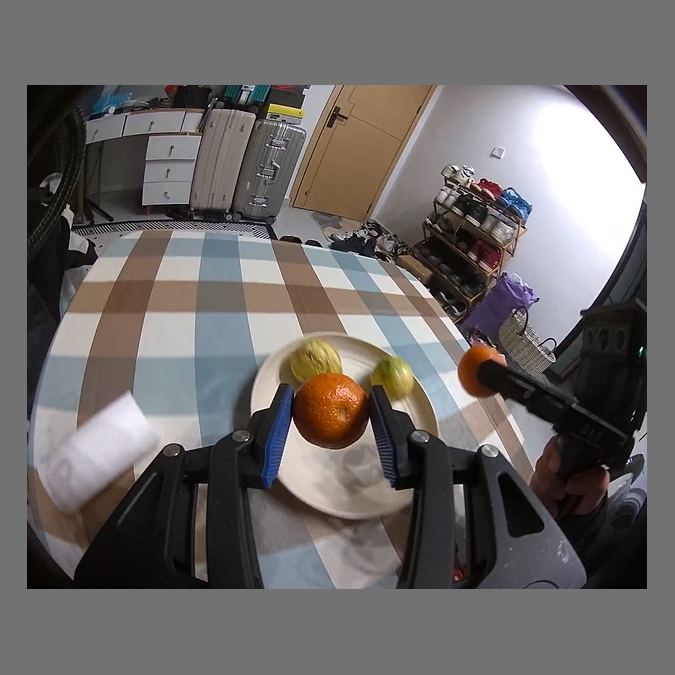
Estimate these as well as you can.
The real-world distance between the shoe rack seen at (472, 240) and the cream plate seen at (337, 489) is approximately 199.9 centimetres.
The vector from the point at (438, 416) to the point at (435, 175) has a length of 269.4 centimetres.
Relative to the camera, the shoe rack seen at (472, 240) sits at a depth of 158.2 centimetres.
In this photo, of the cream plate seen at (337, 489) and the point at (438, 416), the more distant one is the point at (438, 416).
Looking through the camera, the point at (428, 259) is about 186.0 centimetres away.
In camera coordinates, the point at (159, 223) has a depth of 131.3 centimetres.
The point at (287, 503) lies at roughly 17.6 centimetres from the camera.
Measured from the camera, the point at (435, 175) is 203.9 centimetres away.
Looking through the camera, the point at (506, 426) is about 36.6 centimetres away.
